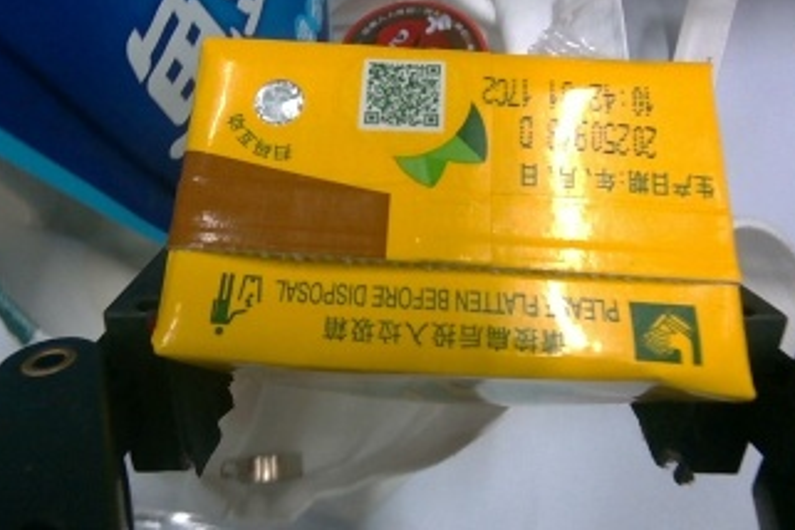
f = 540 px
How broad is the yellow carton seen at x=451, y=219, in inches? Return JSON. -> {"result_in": 1.8}
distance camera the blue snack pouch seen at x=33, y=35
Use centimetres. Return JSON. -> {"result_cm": 10.8}
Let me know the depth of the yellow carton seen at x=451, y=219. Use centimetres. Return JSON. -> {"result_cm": 7.0}
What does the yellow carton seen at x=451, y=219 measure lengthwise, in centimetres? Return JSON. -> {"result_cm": 7.1}
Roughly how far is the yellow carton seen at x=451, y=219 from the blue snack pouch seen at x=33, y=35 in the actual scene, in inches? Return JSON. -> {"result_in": 3.7}
